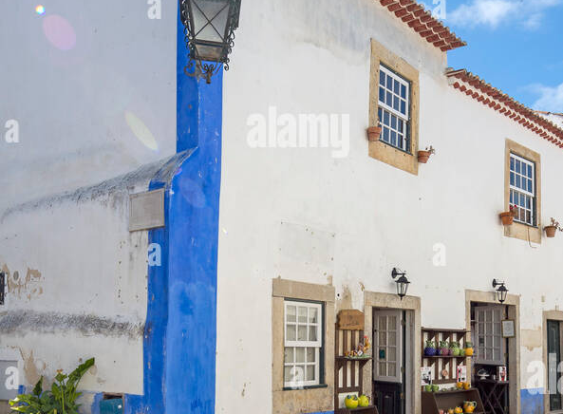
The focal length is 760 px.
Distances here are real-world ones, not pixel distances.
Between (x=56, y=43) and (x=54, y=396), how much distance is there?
418 centimetres

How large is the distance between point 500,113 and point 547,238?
292cm

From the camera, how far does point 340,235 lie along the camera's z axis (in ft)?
31.0

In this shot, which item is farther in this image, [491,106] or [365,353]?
[491,106]

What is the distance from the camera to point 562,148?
15779 millimetres

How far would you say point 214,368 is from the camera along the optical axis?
24.6 feet

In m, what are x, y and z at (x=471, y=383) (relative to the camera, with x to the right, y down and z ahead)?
(3.07, 2.83, 12.30)

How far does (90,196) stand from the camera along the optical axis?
27.2 ft

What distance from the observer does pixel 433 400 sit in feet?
35.2

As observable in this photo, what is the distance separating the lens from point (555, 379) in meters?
15.1

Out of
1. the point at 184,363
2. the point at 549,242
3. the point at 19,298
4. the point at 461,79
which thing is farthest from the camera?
the point at 549,242

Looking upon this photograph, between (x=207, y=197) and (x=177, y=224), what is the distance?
19.0 inches

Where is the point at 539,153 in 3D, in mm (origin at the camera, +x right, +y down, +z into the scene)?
(5104, -1066, 14834)

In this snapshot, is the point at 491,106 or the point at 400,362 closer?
the point at 400,362

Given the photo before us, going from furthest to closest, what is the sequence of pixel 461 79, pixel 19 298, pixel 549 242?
pixel 549 242 > pixel 461 79 > pixel 19 298

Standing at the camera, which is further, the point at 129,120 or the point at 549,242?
the point at 549,242

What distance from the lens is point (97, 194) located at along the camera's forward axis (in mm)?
8204

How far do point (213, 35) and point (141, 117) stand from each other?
5.27 feet

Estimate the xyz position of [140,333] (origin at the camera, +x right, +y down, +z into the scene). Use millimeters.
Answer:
(-1351, 1209, 7365)

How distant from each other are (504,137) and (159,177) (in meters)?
8.25

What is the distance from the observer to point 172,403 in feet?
23.2

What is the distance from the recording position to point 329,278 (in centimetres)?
922

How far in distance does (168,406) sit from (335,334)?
2.81 m
